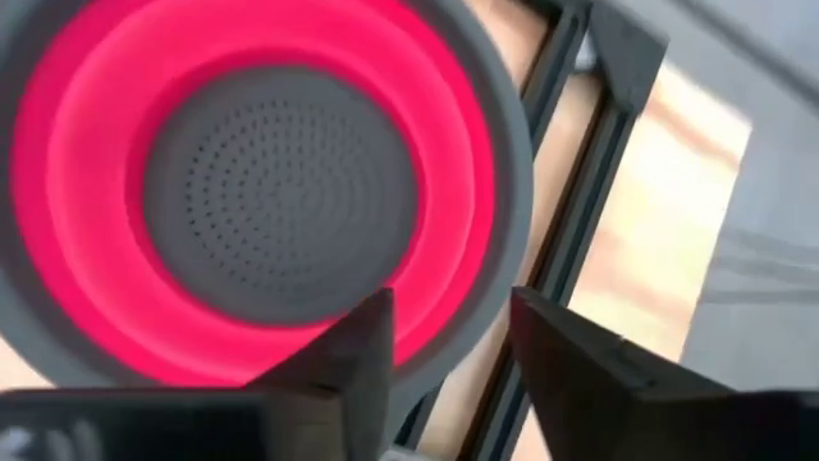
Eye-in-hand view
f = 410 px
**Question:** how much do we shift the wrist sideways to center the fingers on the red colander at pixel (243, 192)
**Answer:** Around 10.2 centimetres left.

